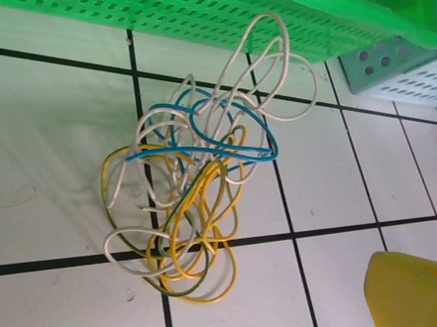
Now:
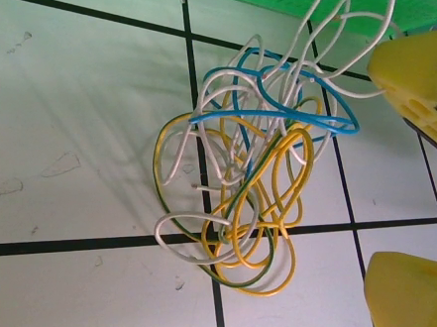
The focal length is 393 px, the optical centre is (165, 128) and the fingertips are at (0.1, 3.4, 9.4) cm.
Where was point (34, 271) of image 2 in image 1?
out of view
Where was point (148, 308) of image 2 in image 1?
[101, 319]
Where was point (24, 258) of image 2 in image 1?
out of view
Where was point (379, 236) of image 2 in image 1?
[317, 243]
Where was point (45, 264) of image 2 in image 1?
[7, 284]
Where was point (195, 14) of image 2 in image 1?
[141, 54]
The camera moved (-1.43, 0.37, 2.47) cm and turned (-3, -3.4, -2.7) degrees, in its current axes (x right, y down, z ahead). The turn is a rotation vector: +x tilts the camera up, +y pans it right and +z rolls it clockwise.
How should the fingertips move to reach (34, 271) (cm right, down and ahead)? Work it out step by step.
Match in image 1: out of view, so can't triangulate
Depth ≈ 13.2 cm
Right of the camera = (x - centre x) · depth / focal length = (34 - 165) · 13.2 / 393 = -4.4 cm
Down from the camera = (y - centre y) · depth / focal length = (271 - 128) · 13.2 / 393 = 4.8 cm
Offset = (right, down, depth) - fingertips = (-4.4, 4.8, 13.2) - (0.1, 3.4, 9.4) = (-4.5, 1.4, 3.8) cm
Between the fingers? no
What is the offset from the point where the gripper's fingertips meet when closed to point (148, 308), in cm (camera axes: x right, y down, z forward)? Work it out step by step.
Match in image 1: (101, 319)
Lens distortion: small
Without the rotation = (101, 319) rotated by (3, 3.4, 2.7) degrees = (118, 290)
Shift in x = 118 - 148 = -30 px
Pixels from centre = 118 - 165 = -47 px
Depth = (focal length · move right - pixels from centre · move ahead) / shift = (393 · (-1.43) - (-47) · 2.47) / (-30) = (-561.99 - (-116.09)) / (-30) = -445.9 / (-30) = 14.9 cm
Right of the camera = (x - centre x) · depth / focal length = (148 - 165) · 14.9 / 393 = -0.6 cm
Down from the camera = (y - centre y) · depth / focal length = (308 - 128) · 14.9 / 393 = 6.8 cm
Offset = (right, down, depth) - fingertips = (-0.6, 6.8, 14.9) - (0.1, 3.4, 9.4) = (-0.7, 3.4, 5.5) cm
Between the fingers? no
